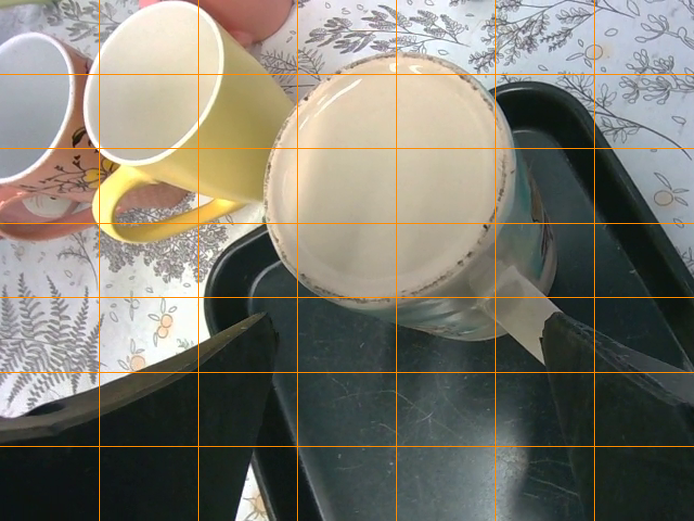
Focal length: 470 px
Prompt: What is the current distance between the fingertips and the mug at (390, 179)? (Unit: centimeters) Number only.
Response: 4.8

